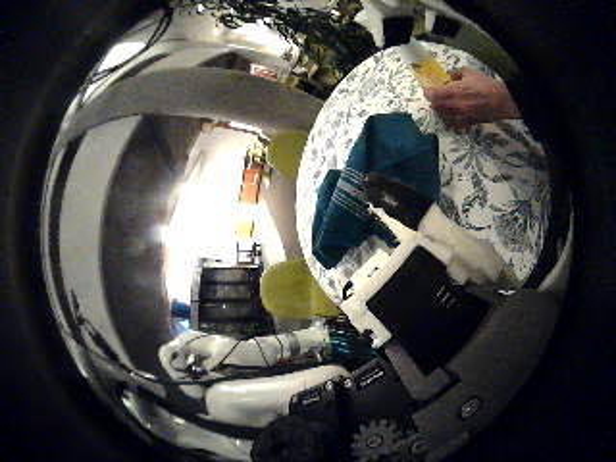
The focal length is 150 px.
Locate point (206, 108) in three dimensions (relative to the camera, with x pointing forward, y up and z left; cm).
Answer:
(107.3, 127.2, 106.5)

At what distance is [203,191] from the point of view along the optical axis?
14.152 ft

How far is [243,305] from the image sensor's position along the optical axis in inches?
128.83

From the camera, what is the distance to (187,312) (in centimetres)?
260.8

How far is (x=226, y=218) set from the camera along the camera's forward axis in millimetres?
4639

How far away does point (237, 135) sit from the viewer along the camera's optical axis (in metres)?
4.666

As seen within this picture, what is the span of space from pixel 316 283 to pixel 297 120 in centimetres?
174.8

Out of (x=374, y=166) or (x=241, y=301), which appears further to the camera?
(x=241, y=301)

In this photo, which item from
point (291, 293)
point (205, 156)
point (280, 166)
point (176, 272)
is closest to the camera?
point (291, 293)

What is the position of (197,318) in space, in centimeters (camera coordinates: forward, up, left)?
(239.3, -201.3, 240.6)

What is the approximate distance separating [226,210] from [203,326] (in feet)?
11.932

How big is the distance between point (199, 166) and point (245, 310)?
4.952 metres

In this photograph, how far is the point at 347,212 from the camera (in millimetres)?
266

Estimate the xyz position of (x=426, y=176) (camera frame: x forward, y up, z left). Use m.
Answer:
(0.165, 0.074, -0.172)

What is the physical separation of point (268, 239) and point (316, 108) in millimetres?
3358

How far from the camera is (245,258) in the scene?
4.492 meters

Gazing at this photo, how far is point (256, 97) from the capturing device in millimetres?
1166

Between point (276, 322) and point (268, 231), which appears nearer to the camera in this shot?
point (276, 322)

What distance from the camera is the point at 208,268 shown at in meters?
3.384

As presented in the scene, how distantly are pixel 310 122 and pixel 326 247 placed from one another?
5.842 feet

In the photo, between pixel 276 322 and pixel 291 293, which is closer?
pixel 291 293

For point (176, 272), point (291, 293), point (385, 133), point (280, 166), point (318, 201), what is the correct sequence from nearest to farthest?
1. point (385, 133)
2. point (318, 201)
3. point (291, 293)
4. point (280, 166)
5. point (176, 272)

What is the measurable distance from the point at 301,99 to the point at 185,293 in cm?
483.1
